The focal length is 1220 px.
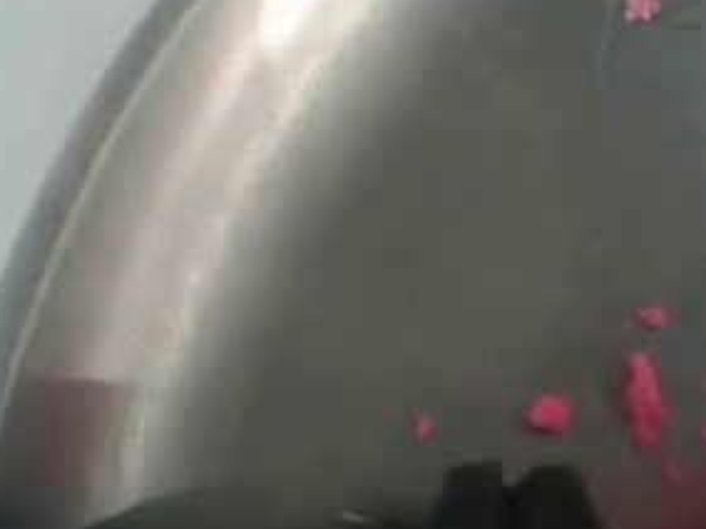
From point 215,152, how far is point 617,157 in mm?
51

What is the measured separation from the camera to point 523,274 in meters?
0.142

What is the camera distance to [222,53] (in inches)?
5.09

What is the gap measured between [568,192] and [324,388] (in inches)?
1.55

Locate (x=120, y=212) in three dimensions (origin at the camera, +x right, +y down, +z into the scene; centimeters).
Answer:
(-2.2, -0.5, 12.2)

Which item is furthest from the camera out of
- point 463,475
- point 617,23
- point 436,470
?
point 617,23

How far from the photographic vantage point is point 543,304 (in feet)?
0.465

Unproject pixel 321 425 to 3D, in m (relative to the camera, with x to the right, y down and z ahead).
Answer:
(-0.003, 0.017, 0.131)

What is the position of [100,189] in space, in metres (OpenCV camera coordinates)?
(-0.024, -0.007, 0.121)

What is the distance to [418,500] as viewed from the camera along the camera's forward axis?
132 mm

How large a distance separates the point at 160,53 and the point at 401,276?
36 millimetres

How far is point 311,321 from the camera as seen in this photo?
133mm

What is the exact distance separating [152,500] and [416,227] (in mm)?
42

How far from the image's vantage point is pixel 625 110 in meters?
0.152

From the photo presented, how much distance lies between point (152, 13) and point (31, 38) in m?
0.019

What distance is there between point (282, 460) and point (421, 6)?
5.5 cm

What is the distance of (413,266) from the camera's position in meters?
0.138

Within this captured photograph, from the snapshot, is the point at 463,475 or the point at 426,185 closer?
the point at 463,475

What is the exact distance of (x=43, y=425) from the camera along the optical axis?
115mm

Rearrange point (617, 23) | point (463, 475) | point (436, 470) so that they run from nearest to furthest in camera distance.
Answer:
1. point (463, 475)
2. point (436, 470)
3. point (617, 23)

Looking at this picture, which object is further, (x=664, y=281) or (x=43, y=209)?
(x=664, y=281)

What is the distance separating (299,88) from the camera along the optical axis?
0.135 metres

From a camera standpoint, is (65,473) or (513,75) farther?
(513,75)
